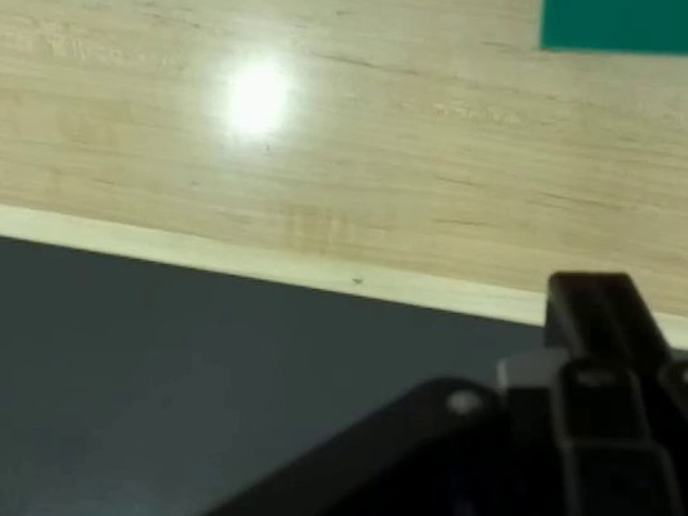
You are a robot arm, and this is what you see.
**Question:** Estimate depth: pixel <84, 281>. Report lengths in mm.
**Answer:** Its depth is about 1747 mm.

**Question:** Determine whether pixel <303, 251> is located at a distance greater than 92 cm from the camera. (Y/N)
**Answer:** N

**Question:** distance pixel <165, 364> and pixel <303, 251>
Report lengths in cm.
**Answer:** They're about 146.2 cm apart.

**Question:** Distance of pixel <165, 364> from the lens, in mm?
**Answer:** Roughly 1823 mm from the viewpoint.

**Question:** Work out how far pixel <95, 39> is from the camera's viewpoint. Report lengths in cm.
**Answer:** Depth: 37.7 cm.

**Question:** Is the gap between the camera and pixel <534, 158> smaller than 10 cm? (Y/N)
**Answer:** N

